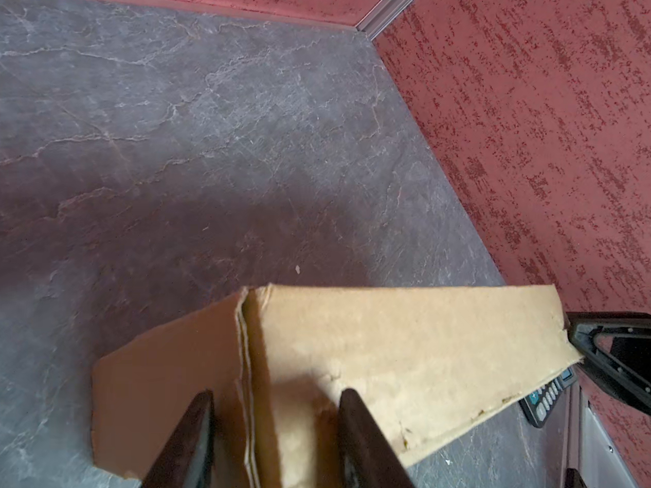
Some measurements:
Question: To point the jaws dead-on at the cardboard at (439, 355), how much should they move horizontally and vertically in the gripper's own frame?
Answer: The gripper should go 0.067 metres to the right and 0.022 metres down.

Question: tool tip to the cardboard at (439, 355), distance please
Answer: Distance is 0.080 metres.

